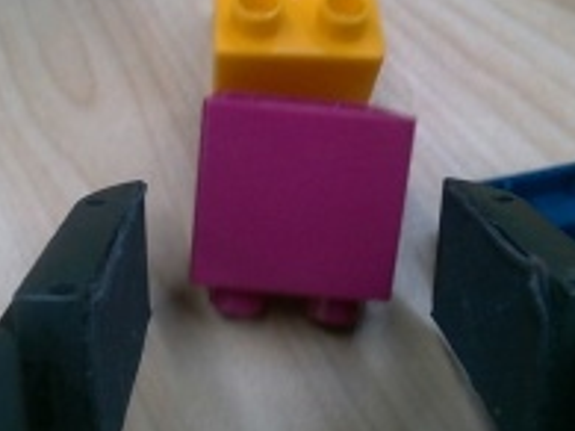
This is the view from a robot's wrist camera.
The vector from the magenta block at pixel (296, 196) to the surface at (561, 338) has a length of 0.04 m.
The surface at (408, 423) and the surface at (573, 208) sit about 0.04 m from each other.
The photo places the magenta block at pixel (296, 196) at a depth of 0.10 m.
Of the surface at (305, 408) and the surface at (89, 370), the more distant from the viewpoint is the surface at (305, 408).
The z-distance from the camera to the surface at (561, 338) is 0.07 m.
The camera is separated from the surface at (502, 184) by 0.10 m.
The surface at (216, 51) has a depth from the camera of 0.11 m.
